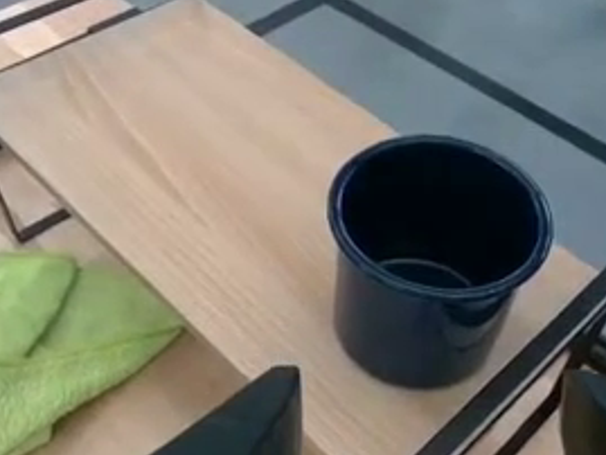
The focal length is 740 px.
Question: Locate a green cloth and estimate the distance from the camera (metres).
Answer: (x=30, y=352), 0.51 m

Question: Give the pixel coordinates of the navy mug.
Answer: (x=435, y=260)

